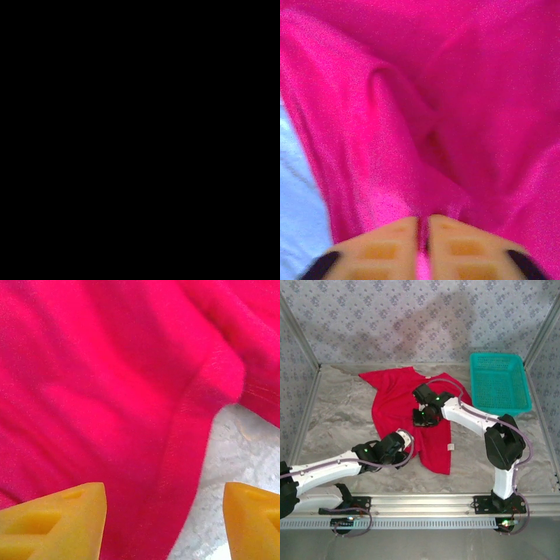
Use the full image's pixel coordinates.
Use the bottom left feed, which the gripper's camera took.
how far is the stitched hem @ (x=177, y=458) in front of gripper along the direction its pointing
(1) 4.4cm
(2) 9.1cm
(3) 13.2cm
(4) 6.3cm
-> 4
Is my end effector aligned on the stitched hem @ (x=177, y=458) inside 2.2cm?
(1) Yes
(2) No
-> 2
